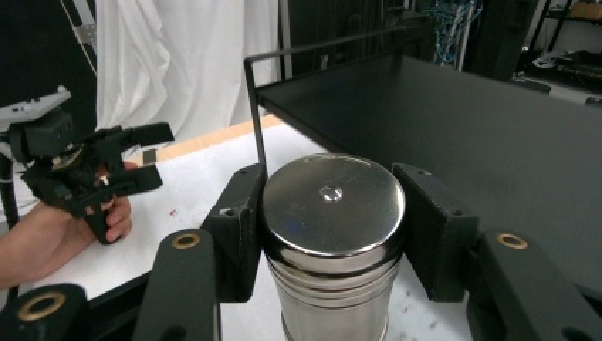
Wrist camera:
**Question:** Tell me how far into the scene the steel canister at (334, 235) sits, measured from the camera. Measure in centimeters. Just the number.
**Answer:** 6.7

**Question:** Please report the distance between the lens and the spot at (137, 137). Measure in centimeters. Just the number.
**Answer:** 34.5

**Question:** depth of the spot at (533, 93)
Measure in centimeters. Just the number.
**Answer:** 27.9

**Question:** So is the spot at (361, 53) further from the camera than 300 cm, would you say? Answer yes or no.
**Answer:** no

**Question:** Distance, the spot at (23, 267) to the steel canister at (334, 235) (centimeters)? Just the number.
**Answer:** 36.3

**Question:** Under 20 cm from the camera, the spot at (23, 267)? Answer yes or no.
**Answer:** no

